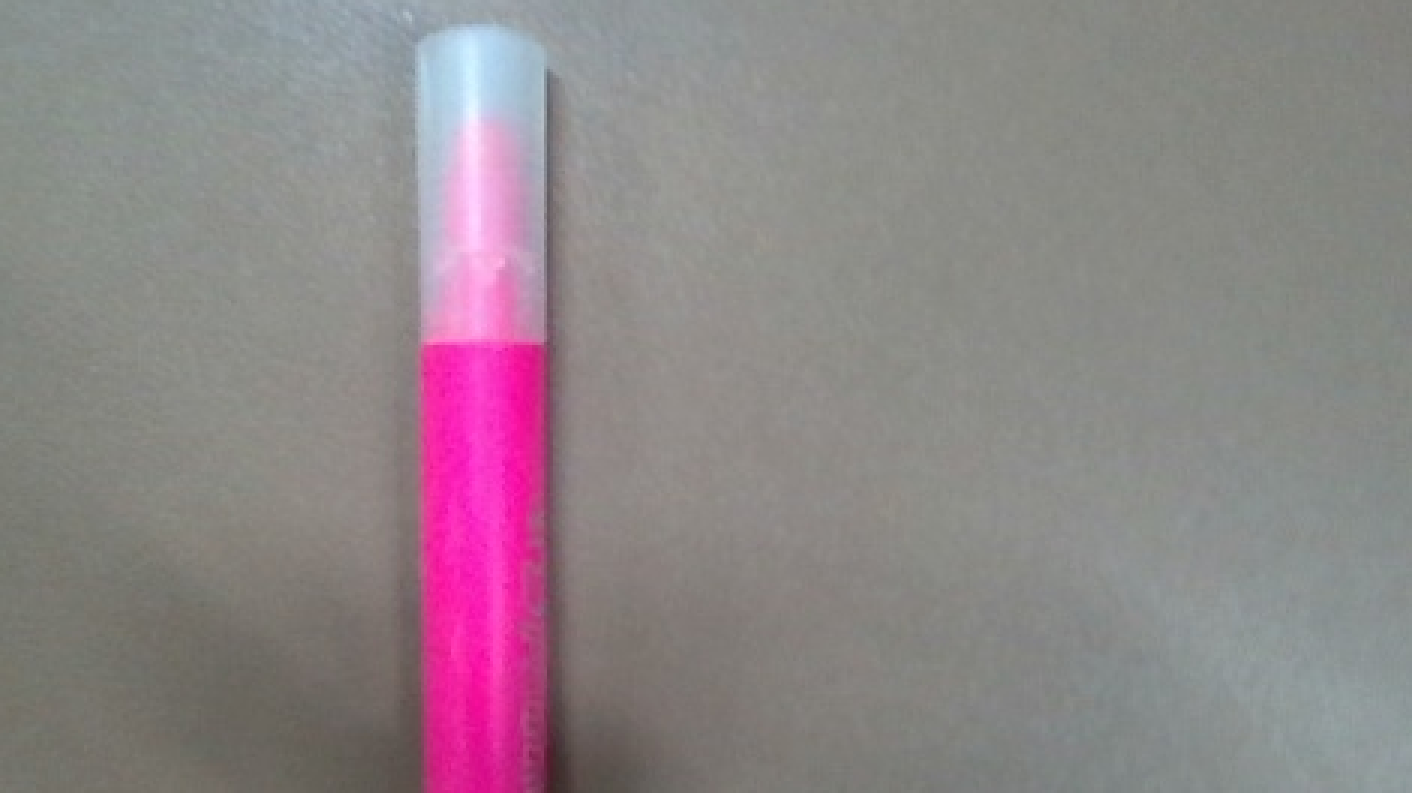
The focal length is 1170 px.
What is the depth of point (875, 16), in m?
0.139
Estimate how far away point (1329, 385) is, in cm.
14.2
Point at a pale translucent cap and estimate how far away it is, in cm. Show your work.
Location: (482, 73)
Edge pixels: (482, 25), (482, 340)
Size in pixels = 340 - 25 = 315 px
Physical size: about 3.5 cm
Distance from the camera = focal length * physical size / size in pixels = 1170 * 3.5 / 315 = 13.0 cm
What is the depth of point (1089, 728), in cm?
14.9
